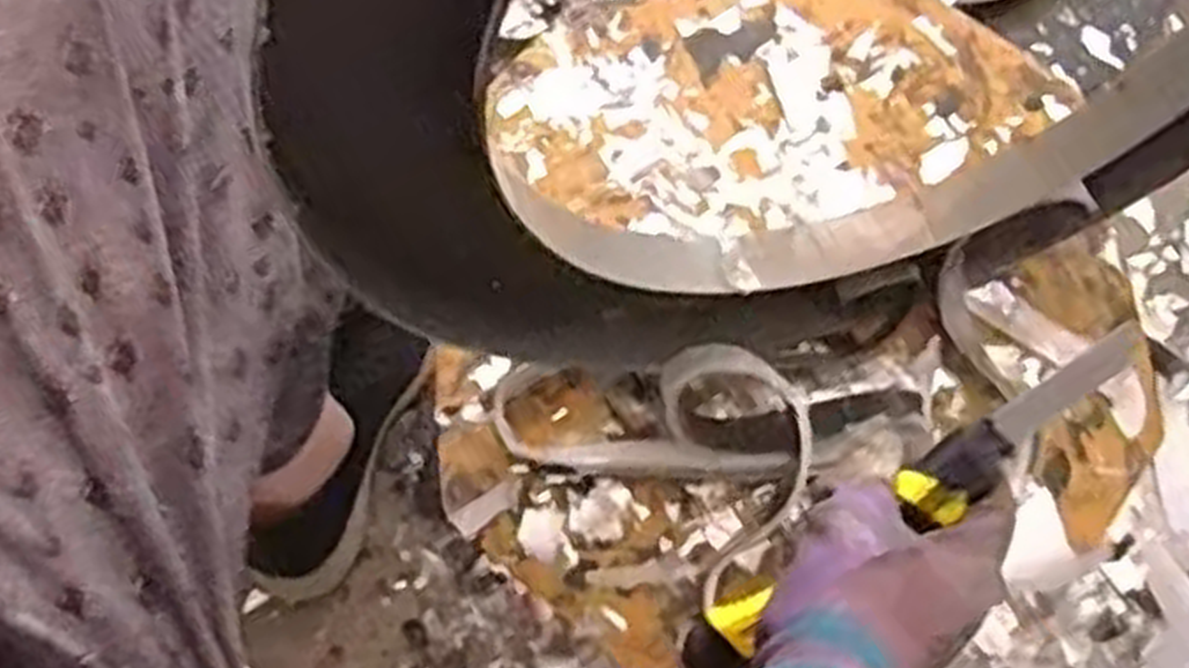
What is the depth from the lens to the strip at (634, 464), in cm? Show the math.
Opposite edges: (517, 368), (749, 553)
Real size parallel to the image plane: about 14.3 cm
Size in the image = sqrt((749 - 517)^2 + (553 - 368)^2) = 297 px
Focal length: about 1190 px
Depth = focal length * real size / size in the image = 1190 * 14.3 / 297 = 57.3 cm
